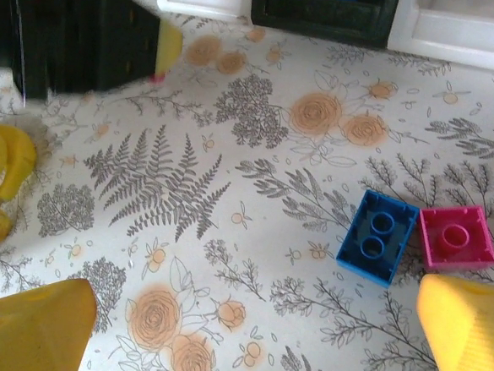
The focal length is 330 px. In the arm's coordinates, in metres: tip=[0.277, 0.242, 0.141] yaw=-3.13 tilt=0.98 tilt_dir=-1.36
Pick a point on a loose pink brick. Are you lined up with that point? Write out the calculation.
Loose pink brick: at (457, 235)
Where the gripper would land, going straight down: (315, 324)
Offset right in the image: about 0.087 m
Offset up in the image: about 0.041 m
Image right, in the arm's axes = (cos(yaw), sin(yaw)) = (cos(-3.13), sin(-3.13)) = (-1.000, -0.012)
Image up, in the arm's axes = (-sin(yaw), cos(yaw)) = (0.012, -1.000)
Move = offset right * image right + offset up * image up = 0.087 * (-1.000, -0.012) + 0.041 * (0.012, -1.000) = (-0.087, -0.042) m
New position = tip + move = (0.277, 0.242) + (-0.087, -0.042) = (0.190, 0.200) m
Length of the move = sqrt((-0.087)^2 + (-0.042)^2) = 0.097 m
Lined up (within 0.02 m)? 0.097 >= 0.02, so no
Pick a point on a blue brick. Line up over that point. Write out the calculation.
Blue brick: at (377, 235)
Where the gripper would land, going straight down: (315, 324)
Offset right in the image: about 0.045 m
Offset up in the image: about 0.046 m
Image right, in the arm's axes = (cos(yaw), sin(yaw)) = (cos(-3.13), sin(-3.13)) = (-1.000, -0.012)
Image up, in the arm's axes = (-sin(yaw), cos(yaw)) = (0.012, -1.000)
Move = offset right * image right + offset up * image up = 0.045 * (-1.000, -0.012) + 0.046 * (0.012, -1.000) = (-0.044, -0.047) m
New position = tip + move = (0.277, 0.242) + (-0.044, -0.047) = (0.233, 0.195) m
Length of the move = sqrt((-0.044)^2 + (-0.047)^2) = 0.064 m
Already lined up (within 0.02 m)? 0.064 >= 0.02, so no
